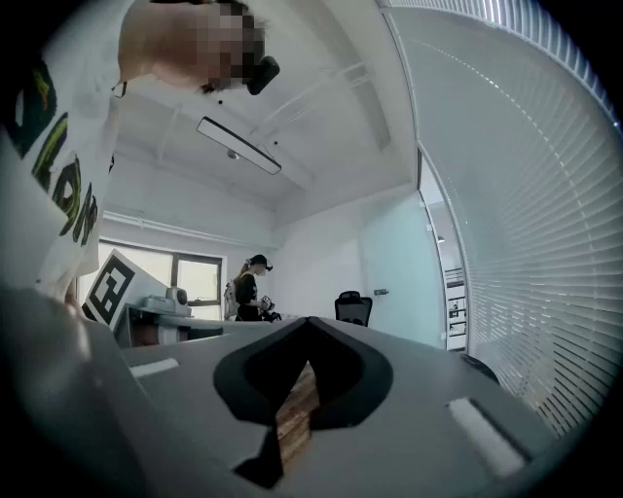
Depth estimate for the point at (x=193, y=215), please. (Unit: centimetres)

The camera is 209.9 centimetres from the point at (x=193, y=215).

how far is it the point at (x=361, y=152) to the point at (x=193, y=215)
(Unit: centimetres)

Straight line: 333.1 centimetres.

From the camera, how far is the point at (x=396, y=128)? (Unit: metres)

1.523 metres or so.

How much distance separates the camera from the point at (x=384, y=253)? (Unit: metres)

1.973 metres, roughly.

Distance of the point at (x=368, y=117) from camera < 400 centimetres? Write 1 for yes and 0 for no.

1

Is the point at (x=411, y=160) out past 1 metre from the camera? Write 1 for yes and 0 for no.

1

